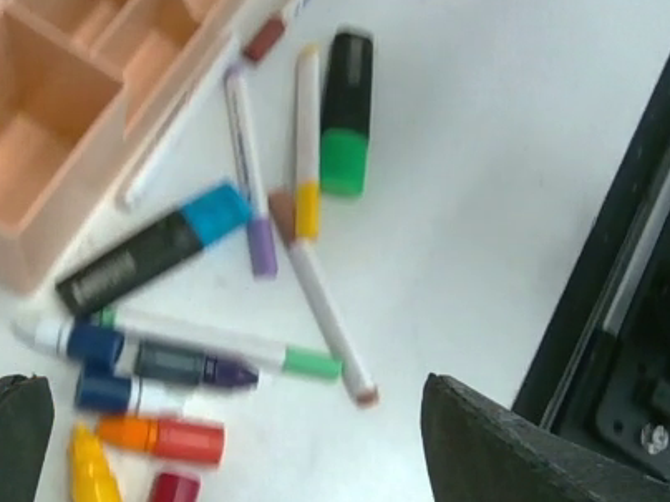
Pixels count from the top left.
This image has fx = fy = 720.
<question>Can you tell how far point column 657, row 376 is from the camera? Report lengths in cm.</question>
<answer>Approx. 43.1 centimetres</answer>
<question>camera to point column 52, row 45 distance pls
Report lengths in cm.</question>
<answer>Approx. 29.3 centimetres</answer>
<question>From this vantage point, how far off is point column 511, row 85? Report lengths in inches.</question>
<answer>Approx. 18.6 inches</answer>
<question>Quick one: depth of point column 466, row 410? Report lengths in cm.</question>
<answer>Approx. 12.3 centimetres</answer>
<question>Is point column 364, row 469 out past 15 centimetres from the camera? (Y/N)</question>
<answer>Y</answer>
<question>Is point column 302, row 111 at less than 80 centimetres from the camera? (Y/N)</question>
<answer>Y</answer>
